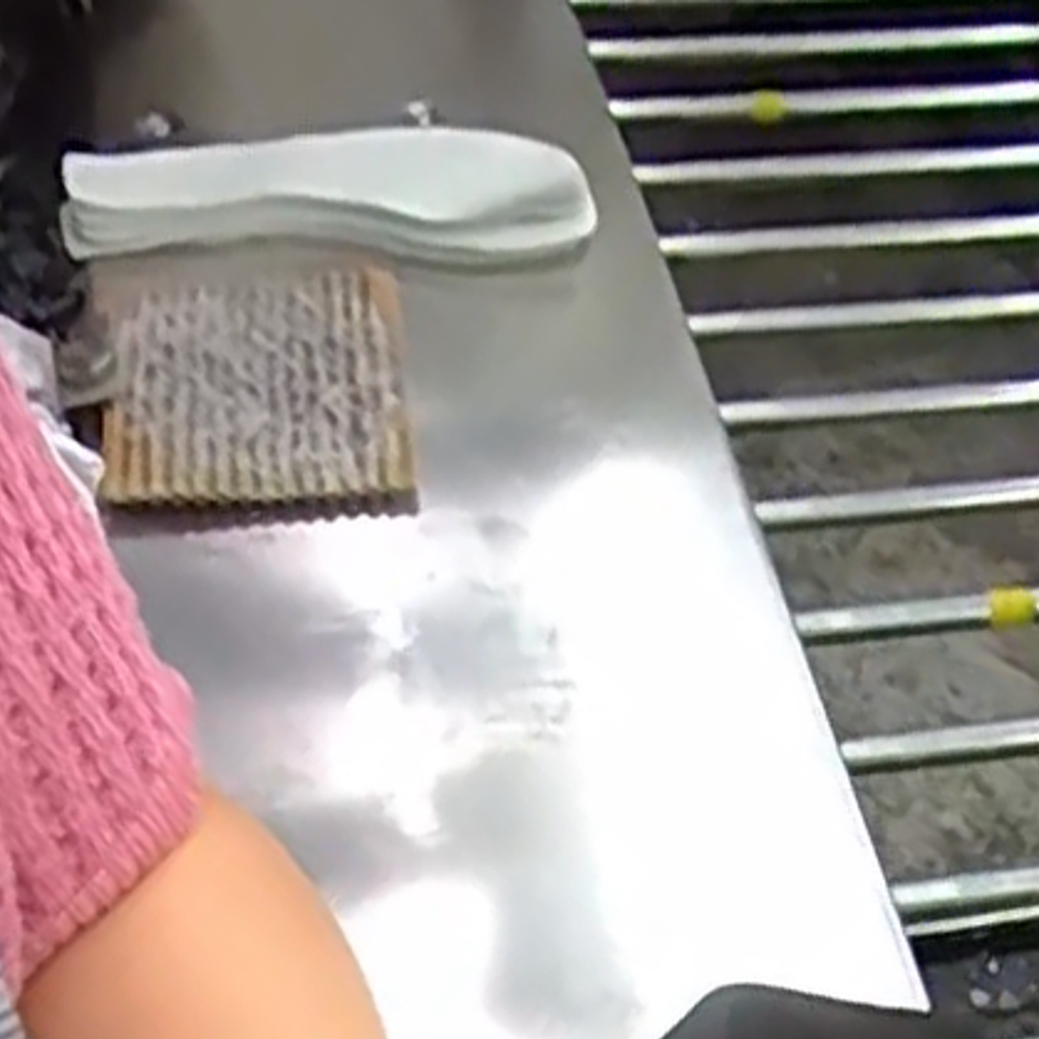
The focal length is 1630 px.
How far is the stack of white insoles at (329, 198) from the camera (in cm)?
72.7
